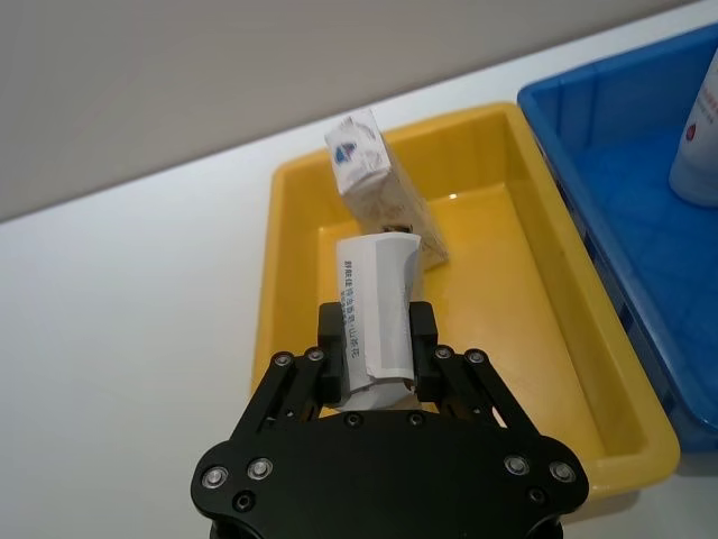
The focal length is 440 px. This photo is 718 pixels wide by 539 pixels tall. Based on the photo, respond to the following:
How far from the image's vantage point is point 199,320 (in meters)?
0.36

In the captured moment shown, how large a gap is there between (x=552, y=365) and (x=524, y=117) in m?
0.16

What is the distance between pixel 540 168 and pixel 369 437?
218 mm

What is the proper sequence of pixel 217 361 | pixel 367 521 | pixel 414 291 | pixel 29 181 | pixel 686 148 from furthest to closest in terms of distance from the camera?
pixel 29 181 > pixel 217 361 > pixel 686 148 > pixel 414 291 > pixel 367 521

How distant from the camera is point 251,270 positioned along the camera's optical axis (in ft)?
1.25

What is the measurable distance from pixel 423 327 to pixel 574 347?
136 mm

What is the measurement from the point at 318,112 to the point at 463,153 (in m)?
0.20

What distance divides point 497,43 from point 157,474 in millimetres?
485

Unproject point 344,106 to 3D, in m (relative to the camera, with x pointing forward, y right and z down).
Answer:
(0.468, -0.014, -0.175)

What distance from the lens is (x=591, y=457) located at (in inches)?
9.01

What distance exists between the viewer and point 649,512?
0.21 metres

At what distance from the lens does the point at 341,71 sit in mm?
438

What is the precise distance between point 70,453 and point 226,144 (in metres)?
0.32

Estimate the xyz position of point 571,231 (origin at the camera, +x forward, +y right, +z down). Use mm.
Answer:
(238, 116, -21)

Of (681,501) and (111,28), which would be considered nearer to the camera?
(681,501)

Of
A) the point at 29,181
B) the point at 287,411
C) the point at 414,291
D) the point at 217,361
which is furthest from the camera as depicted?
the point at 29,181

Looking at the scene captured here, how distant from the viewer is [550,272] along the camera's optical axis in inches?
10.89

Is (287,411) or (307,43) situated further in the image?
(307,43)

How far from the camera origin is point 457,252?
1.091ft

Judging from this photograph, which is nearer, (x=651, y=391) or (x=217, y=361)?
(x=651, y=391)

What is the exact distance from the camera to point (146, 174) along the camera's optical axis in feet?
1.60

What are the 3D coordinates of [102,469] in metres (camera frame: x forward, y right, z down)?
(0.313, -0.183, 0.143)

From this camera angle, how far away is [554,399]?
0.25m
